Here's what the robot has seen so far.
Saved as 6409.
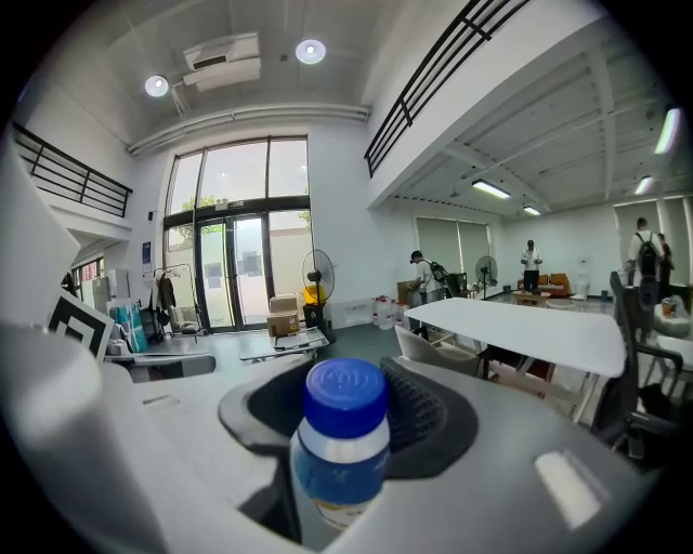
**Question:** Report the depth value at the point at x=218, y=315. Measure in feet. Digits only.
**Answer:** 10.0

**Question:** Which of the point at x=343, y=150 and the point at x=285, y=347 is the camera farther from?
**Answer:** point at x=343, y=150

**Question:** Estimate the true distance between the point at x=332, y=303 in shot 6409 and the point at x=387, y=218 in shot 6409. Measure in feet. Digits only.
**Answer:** 7.5

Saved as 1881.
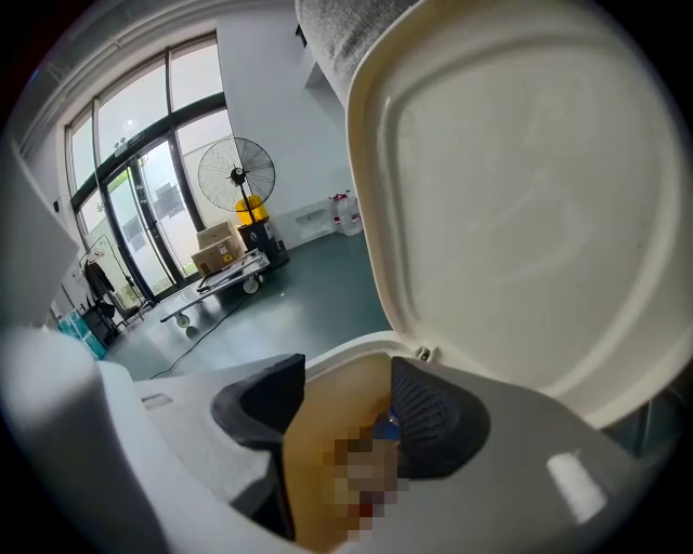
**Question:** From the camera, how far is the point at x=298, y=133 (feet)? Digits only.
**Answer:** 6.4

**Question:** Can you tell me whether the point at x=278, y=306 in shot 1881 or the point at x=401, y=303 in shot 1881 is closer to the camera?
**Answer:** point at x=401, y=303 in shot 1881

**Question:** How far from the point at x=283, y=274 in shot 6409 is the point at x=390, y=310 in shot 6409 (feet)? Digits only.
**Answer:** 7.6

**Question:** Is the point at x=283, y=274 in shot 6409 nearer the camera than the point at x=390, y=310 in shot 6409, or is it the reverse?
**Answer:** point at x=390, y=310 in shot 6409

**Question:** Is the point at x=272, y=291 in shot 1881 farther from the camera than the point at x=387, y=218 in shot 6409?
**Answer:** No.

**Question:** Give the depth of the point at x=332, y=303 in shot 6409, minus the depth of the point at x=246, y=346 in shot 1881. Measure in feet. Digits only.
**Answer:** 7.8

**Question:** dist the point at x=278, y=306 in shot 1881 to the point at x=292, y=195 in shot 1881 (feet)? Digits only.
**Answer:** 6.2

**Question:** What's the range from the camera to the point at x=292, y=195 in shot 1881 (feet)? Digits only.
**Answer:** 7.4

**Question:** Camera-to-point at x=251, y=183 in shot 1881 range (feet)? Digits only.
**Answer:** 6.3

